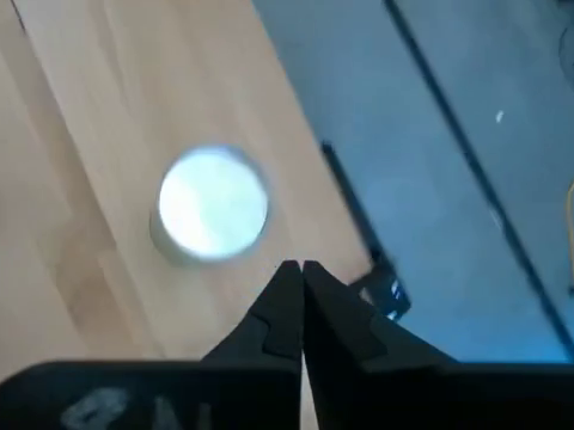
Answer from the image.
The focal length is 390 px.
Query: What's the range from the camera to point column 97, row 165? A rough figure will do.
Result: ~29 cm
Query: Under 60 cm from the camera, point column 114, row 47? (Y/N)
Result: Y
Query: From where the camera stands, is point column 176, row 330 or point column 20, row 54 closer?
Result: point column 176, row 330
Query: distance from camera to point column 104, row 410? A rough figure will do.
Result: ~3 cm
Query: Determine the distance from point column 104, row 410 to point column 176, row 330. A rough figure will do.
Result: ~28 cm
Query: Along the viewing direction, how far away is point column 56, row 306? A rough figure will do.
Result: ~39 cm
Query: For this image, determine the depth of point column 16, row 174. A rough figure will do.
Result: ~39 cm
